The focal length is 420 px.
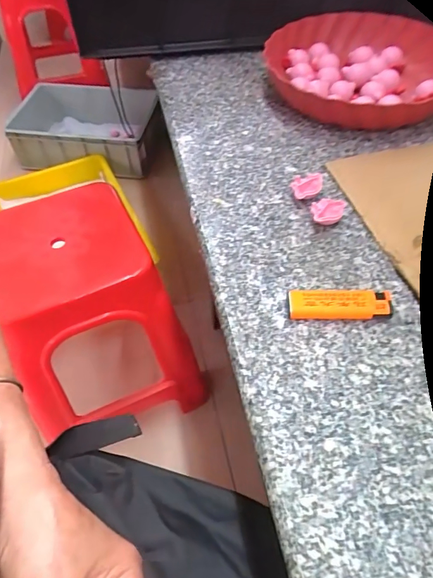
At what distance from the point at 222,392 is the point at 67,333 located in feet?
1.406

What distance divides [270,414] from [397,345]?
11.2cm

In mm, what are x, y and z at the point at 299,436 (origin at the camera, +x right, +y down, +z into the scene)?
(54, 97, 280)

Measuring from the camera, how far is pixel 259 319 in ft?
1.103

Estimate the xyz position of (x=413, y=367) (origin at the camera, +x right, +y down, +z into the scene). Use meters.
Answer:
(0.142, 0.057, 0.306)

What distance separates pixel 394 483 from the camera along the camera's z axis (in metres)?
0.259

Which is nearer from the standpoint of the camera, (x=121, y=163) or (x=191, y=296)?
(x=191, y=296)

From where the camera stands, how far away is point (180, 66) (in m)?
0.581

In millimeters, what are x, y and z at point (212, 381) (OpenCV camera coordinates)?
(-10, 222, 1024)

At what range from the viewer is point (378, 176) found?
16.78 inches

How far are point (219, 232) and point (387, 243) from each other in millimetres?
151

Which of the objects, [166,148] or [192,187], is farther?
[166,148]

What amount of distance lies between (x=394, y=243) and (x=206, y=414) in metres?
0.735

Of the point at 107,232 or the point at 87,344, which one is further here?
the point at 87,344

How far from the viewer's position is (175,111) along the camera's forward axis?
52.0 centimetres

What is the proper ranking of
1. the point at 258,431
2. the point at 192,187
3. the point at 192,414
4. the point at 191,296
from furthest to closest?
the point at 191,296 > the point at 192,414 > the point at 192,187 > the point at 258,431

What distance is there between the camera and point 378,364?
1.014ft

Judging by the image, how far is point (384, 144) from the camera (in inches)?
18.34

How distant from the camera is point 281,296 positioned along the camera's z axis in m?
0.348

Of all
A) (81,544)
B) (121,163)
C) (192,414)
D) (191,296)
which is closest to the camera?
(81,544)

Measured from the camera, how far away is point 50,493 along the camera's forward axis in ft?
0.759

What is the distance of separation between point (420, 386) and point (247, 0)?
0.496 metres

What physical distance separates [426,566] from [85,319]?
0.591m
